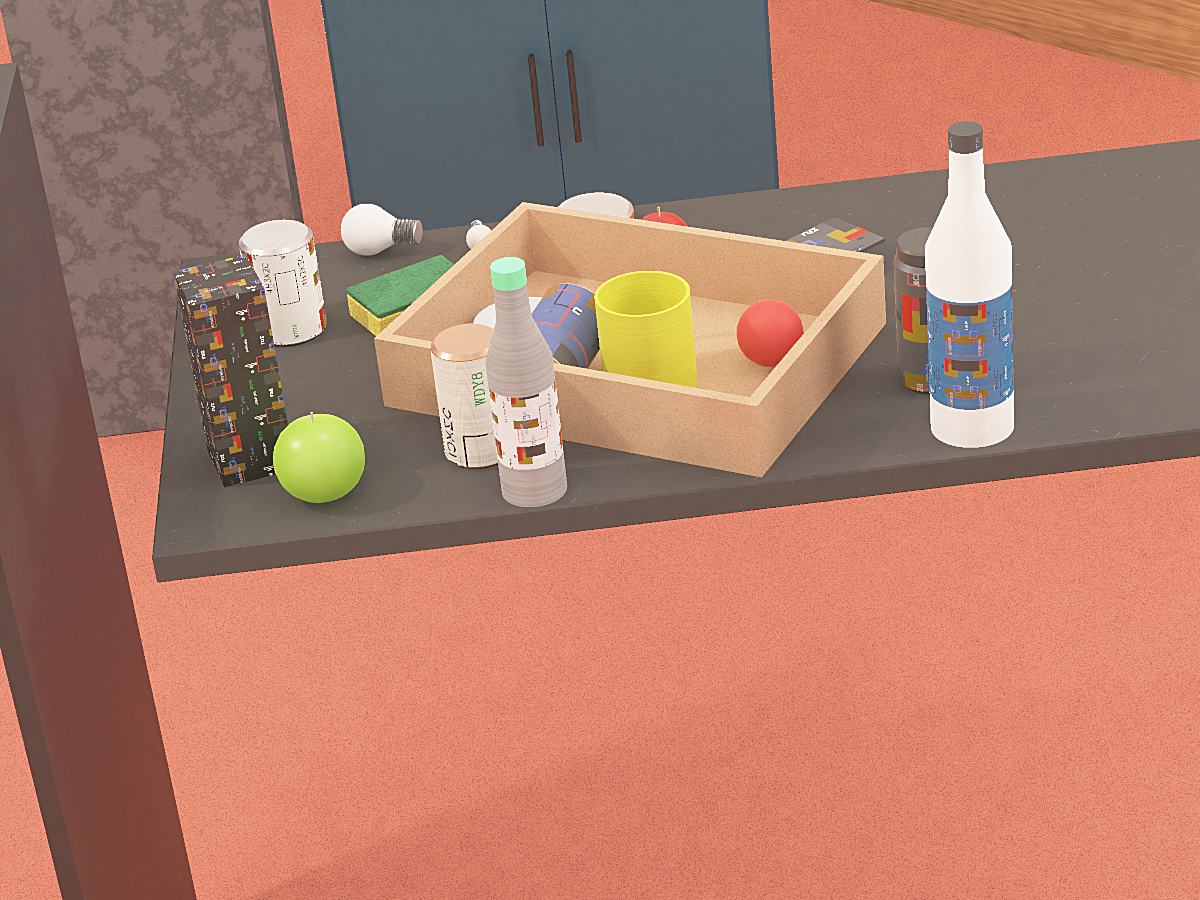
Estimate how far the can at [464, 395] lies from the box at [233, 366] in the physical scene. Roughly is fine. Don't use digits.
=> twenty-one centimetres
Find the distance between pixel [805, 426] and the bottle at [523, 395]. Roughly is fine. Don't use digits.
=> twenty-nine centimetres
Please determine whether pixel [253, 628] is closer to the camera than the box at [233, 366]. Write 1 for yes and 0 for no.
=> 0
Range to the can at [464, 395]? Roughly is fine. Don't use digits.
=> two hundred fifty-four centimetres
